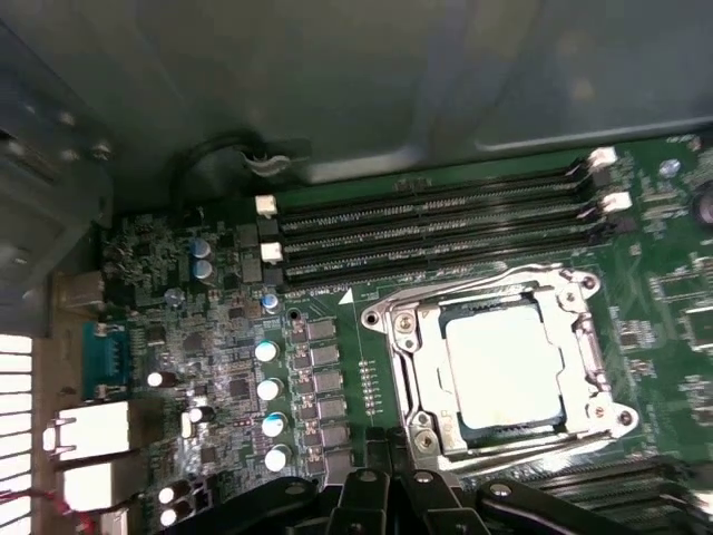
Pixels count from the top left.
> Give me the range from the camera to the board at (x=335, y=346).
roughly 17.9 centimeters
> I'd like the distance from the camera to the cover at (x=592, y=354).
roughly 17.6 centimeters
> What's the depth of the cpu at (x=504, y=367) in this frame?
roughly 17.3 centimeters
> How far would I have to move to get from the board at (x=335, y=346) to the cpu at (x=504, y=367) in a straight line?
roughly 6.7 centimeters
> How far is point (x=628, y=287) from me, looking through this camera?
roughly 18.8 centimeters
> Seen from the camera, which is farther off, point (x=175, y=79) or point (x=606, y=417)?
point (x=606, y=417)
